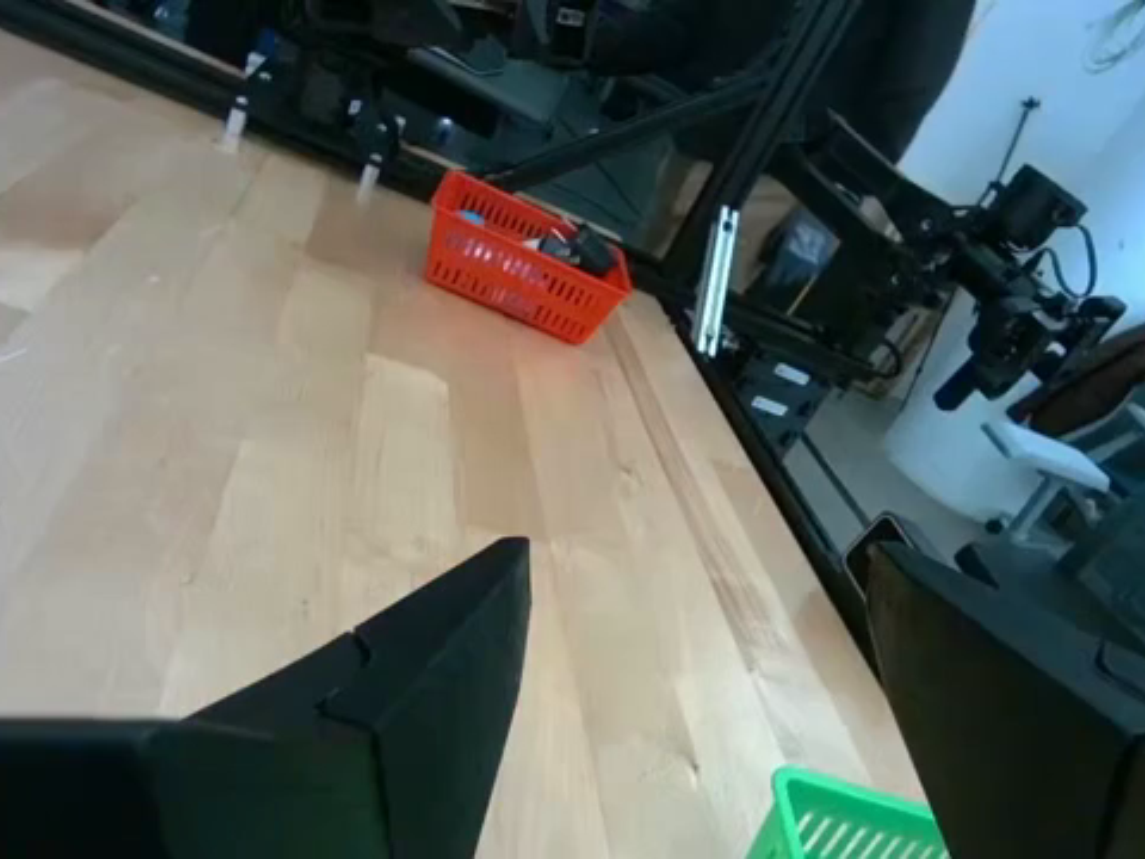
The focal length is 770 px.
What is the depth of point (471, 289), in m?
0.57
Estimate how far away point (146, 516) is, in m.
0.28
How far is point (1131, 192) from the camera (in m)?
3.04
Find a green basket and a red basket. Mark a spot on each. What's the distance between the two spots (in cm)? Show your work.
Green basket: at (838, 822), depth ≈ 24.4 cm
Red basket: at (499, 273), depth ≈ 56.5 cm
Gap across the image ≈ 29.0 cm
Depth gap = 56.5 - 24.4 = 32.1 cm
Distance = sqrt(gap across the image^2 + depth gap^2) = sqrt(29.0^2 + 32.1^2) = 43.3 cm
